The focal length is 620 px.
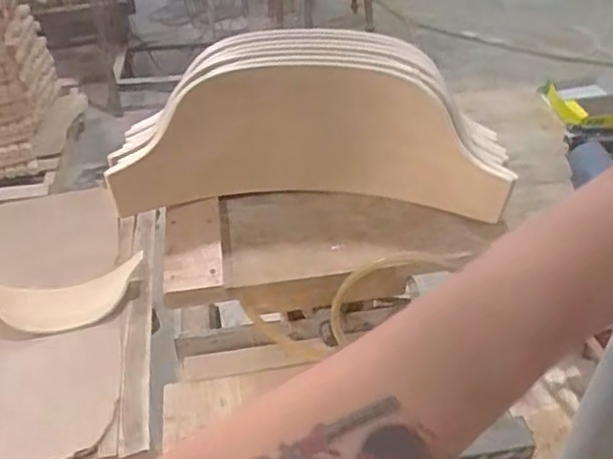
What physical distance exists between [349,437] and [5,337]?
1821mm

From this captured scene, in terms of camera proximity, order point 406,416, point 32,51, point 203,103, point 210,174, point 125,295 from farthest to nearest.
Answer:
point 32,51 > point 125,295 > point 210,174 > point 203,103 > point 406,416

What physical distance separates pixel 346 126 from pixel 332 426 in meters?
0.660

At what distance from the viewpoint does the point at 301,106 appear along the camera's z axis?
802 mm

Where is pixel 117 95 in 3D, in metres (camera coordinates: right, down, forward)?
(-0.838, -0.596, 2.757)

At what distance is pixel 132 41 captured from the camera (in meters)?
2.734

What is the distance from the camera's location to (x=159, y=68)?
280.4 centimetres

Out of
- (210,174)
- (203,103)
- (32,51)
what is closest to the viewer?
(203,103)

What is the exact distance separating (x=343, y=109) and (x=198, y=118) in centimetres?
19.3

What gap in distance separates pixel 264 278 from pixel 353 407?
0.527 meters

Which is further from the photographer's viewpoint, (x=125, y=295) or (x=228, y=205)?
(x=125, y=295)

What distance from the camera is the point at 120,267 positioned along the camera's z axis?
191.8cm

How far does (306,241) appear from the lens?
0.779 metres

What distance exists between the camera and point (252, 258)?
2.496 feet

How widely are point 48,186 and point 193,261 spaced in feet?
6.369

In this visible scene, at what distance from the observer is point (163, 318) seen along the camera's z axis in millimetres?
1921

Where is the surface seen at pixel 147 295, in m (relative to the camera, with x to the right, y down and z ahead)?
(-0.487, 0.200, 1.901)

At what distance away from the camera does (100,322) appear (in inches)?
71.59

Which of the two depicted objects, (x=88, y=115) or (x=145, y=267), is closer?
(x=145, y=267)

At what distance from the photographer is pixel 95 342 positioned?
1.739m

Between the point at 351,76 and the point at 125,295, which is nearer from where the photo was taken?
the point at 351,76

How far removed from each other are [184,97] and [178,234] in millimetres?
178

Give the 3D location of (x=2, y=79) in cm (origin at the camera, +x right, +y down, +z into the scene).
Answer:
(-113.2, -55.8, 231.7)
